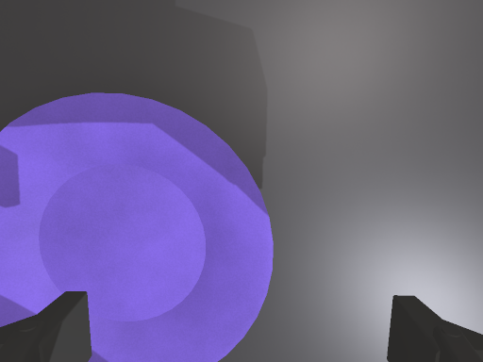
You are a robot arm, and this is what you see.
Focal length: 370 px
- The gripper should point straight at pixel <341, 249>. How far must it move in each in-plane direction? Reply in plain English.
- 2.0 inches right and 0.0 inches up, roughly.
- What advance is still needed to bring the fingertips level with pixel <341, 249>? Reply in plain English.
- I'd say 2.6 inches.
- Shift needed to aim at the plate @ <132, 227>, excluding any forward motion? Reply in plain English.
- 2.1 inches left and 0.6 inches up, then it's aligned.
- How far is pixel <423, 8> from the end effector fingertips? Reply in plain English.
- approx 6.2 inches
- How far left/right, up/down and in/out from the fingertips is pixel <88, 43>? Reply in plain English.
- The move is 2.7 inches left, 3.9 inches up and 2.6 inches forward.
